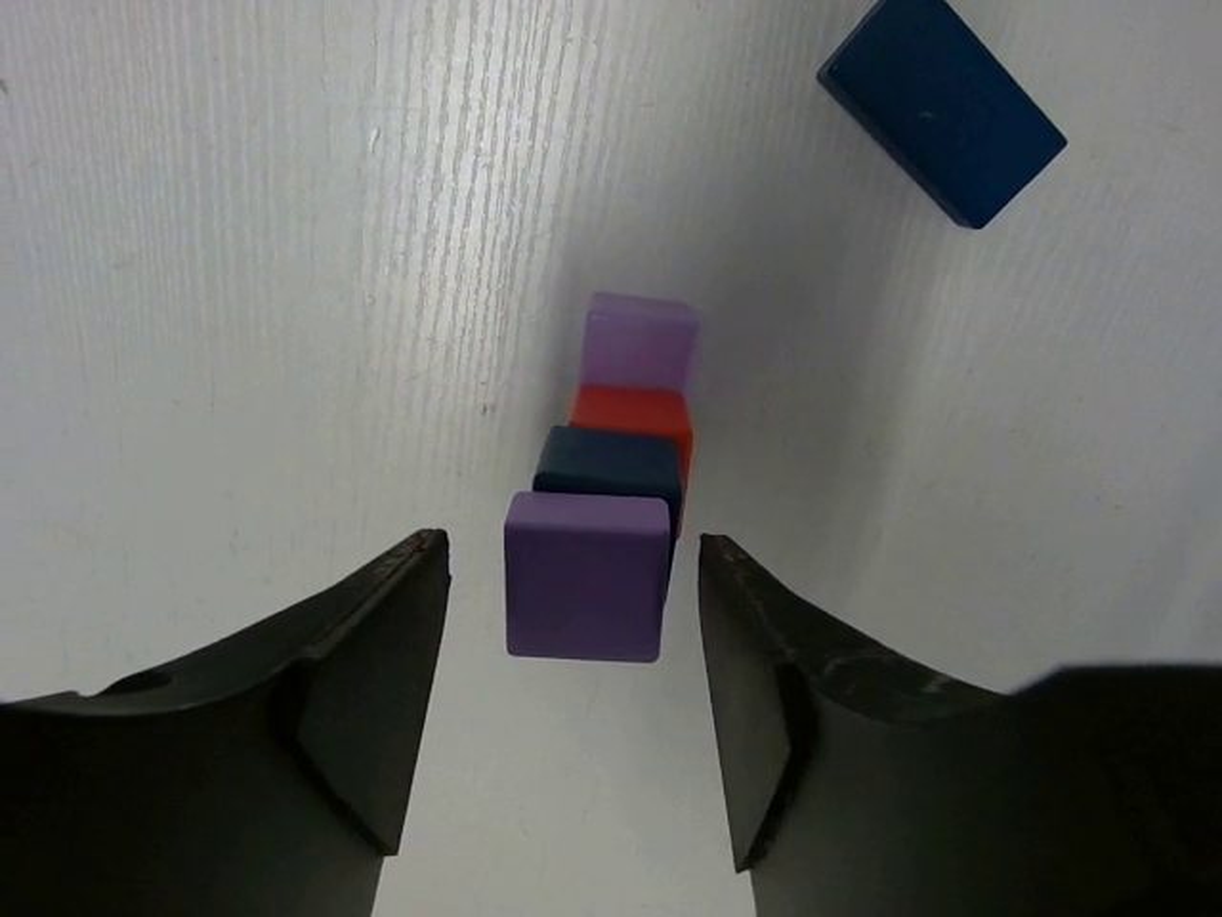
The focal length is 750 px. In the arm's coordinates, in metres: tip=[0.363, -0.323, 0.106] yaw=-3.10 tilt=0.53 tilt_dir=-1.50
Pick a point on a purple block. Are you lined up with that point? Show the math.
Purple block: pixel (589, 575)
Where the gripper would land: (569, 550)
Offset right in the image ≈ 0.004 m
Offset up in the image ≈ 0.000 m
Image right, in the arm's axes = (cos(yaw), sin(yaw)) = (cos(-3.10), sin(-3.10)) = (-0.999, -0.042)
Image up, in the arm's axes = (-sin(yaw), cos(yaw)) = (0.042, -0.999)
Move = offset right · image right + offset up · image up = 0.004 · (-0.999, -0.042) + 0.000 · (0.042, -0.999) = (-0.004, 0.000) m
New position = tip + move = (0.363, -0.323) + (-0.004, 0.000) = (0.359, -0.323) m
Length of the move = √((-0.004)² + 0.000²) = 0.004 m
Lined up (within 0.02 m)? 0.004 < 0.02, so yes
